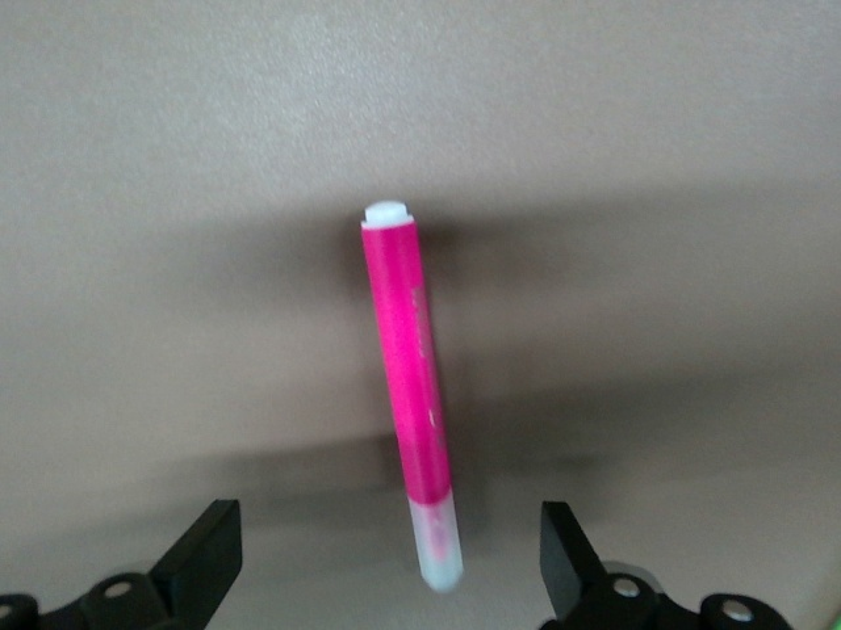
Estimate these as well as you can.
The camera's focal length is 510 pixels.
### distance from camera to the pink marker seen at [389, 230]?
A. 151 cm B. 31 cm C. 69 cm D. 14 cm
D

